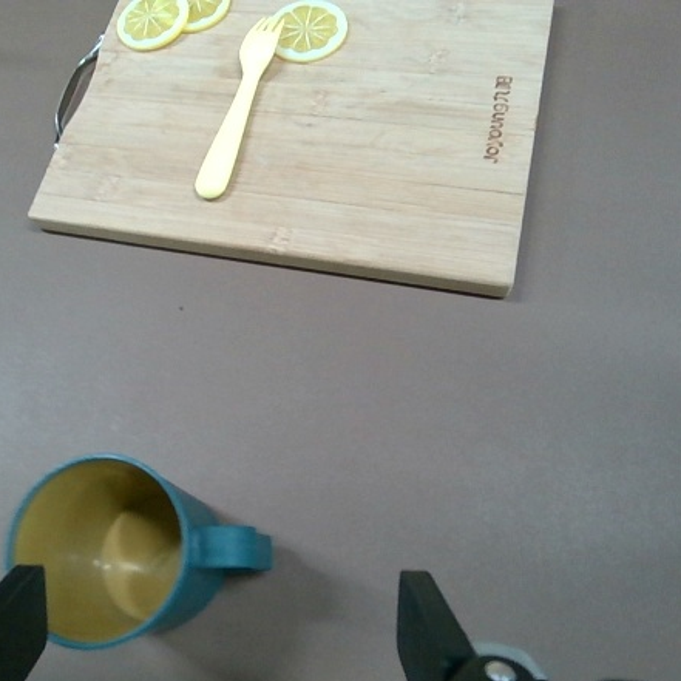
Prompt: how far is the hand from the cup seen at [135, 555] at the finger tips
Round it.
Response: around 8 inches

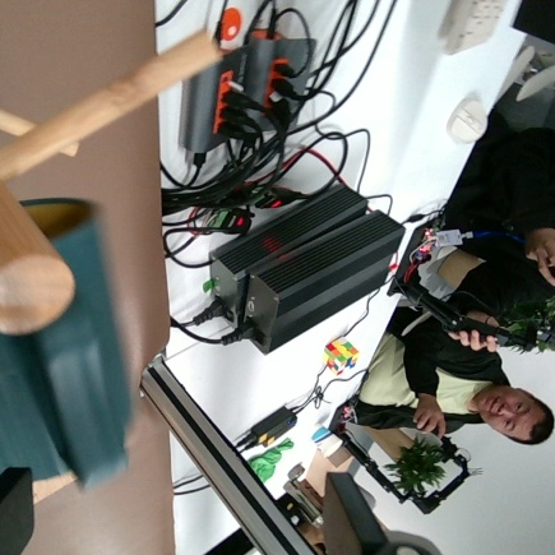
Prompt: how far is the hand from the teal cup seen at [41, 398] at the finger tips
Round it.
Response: around 2 inches

